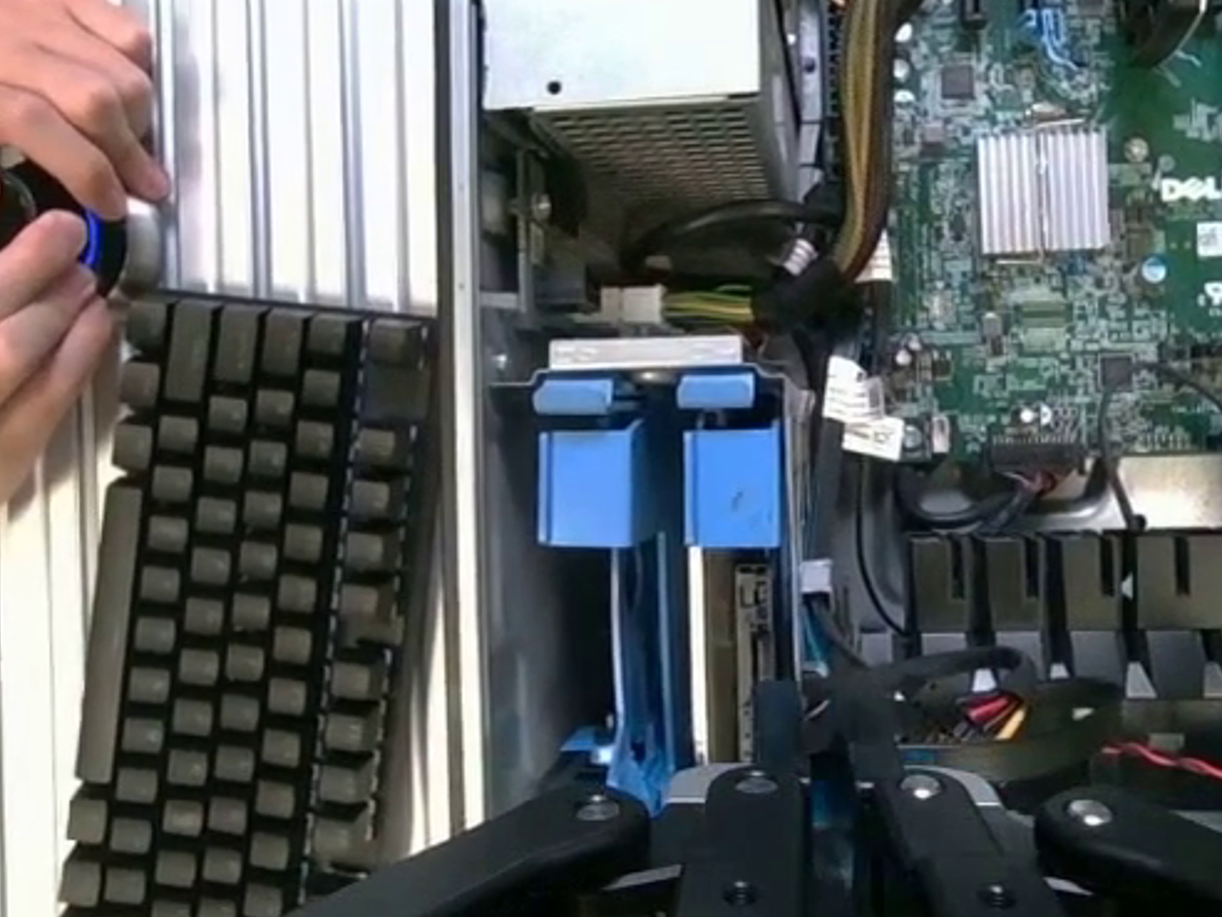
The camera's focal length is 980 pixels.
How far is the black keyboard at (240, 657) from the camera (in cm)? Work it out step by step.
Physical size ≈ 12.1 cm
Opposite edges: (91, 640), (394, 676)
Size in pixels = √((394 - 91)² + (676 - 640)²) = 305 px
Depth = focal length · physical size / size in pixels = 980 · 12.1 / 305 = 38.9 cm
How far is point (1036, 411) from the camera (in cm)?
34.8
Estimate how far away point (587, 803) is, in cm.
10.2
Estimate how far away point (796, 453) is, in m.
0.237
